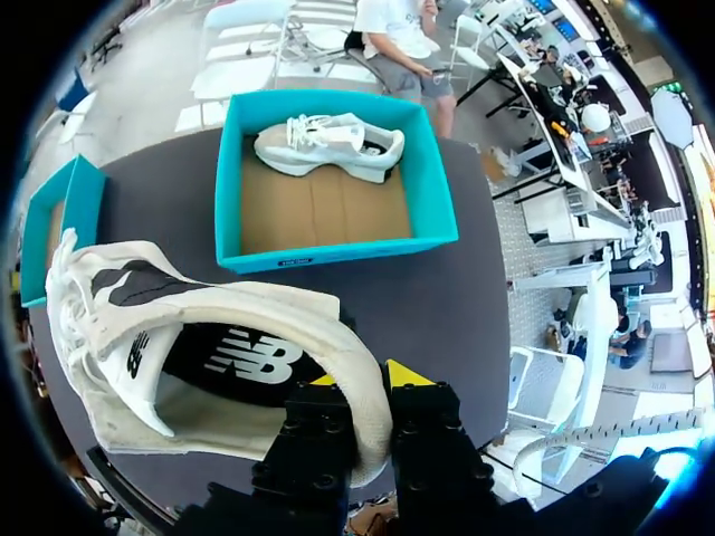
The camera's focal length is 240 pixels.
(1) Measured from the camera, is the spot at (485, 159) farther than the spot at (398, 300)? Yes or no?
Solution: Yes
(2) Tell me the distance from the viewpoint to the spot at (410, 132). Give it in inches.
Solution: About 17.4 inches
(3) Depth estimate for the spot at (477, 267), please. Give it in inches.
Solution: About 22.8 inches
(4) Depth-wise, the spot at (453, 239) or the spot at (486, 171): which comes first?
Solution: The spot at (453, 239)
(5) What distance separates the spot at (451, 403) from the camera (inches)?
Solution: About 3.0 inches
(6) Measure the spot at (485, 159) to the spot at (451, 403), straight line. Give it in inches.
Solution: About 81.2 inches
(7) I need the actual distance from the spot at (477, 267) to the spot at (453, 239), not the on-screen one. Give it in inches.
Solution: About 9.8 inches
(8) How far is the spot at (410, 132) located from the spot at (398, 300) (inches)?
Solution: About 14.5 inches
